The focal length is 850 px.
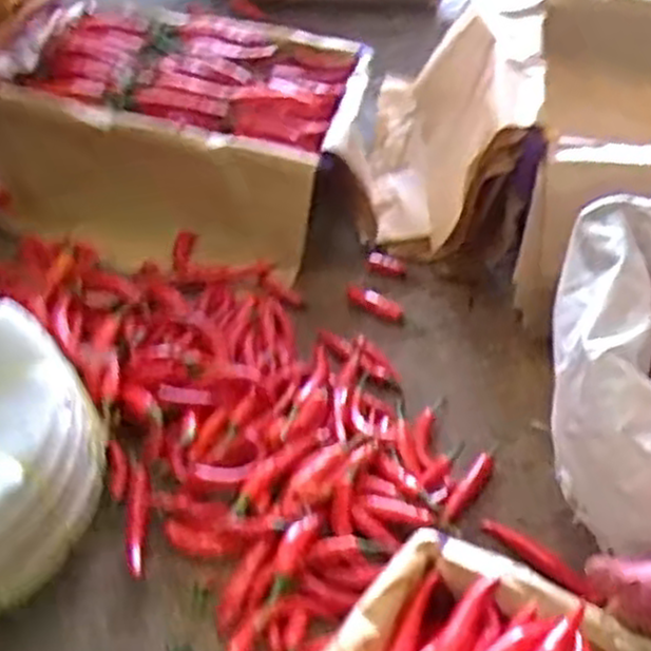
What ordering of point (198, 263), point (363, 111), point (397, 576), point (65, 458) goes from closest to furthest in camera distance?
point (397, 576) < point (65, 458) < point (198, 263) < point (363, 111)

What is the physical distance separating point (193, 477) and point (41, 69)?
0.758 m

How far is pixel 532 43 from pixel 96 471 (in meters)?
0.945

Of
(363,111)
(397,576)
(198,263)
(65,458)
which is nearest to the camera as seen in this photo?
(397,576)

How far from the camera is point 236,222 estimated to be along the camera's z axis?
1211 mm

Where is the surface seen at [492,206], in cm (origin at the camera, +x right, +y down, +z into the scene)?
(23.1, -16.5, 116.1)

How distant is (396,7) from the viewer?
79.70 inches

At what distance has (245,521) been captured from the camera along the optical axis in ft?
2.640

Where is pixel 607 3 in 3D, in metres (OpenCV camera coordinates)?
(0.487, -0.556, 1.437)

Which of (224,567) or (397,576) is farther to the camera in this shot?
(224,567)

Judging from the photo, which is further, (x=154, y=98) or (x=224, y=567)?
(x=154, y=98)

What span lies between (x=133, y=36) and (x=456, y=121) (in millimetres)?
539

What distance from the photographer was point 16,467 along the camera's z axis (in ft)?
2.295

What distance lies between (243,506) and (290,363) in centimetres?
21.6

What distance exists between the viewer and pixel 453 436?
0.968 metres

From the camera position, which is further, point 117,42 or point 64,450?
point 117,42

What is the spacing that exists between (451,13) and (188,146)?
4.075ft

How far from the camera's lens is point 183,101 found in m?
1.249

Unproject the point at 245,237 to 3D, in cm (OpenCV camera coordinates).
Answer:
(-11.4, -12.5, 122.1)

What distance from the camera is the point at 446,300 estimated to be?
46.94 inches

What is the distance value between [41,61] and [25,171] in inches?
8.60

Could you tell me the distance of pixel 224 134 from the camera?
1.180 metres

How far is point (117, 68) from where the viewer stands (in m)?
1.331
